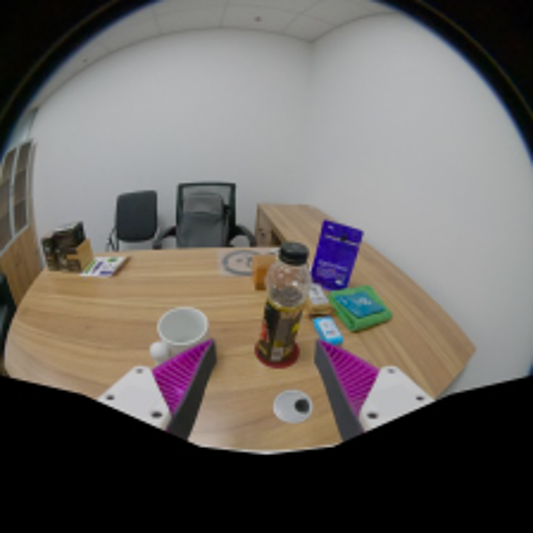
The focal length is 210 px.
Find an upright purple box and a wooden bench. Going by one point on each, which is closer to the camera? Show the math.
Upright purple box: at (339, 251), depth ≈ 57.9 cm
Wooden bench: at (96, 322), depth ≈ 36.4 cm
Compare the depths: 36.4 < 57.9
Answer: wooden bench
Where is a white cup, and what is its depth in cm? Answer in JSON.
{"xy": [182, 327], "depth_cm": 35.5}
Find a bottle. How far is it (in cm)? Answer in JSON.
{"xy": [284, 315], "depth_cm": 30.4}
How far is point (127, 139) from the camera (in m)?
1.216
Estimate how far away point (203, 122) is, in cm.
136.5
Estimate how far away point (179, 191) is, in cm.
131.0
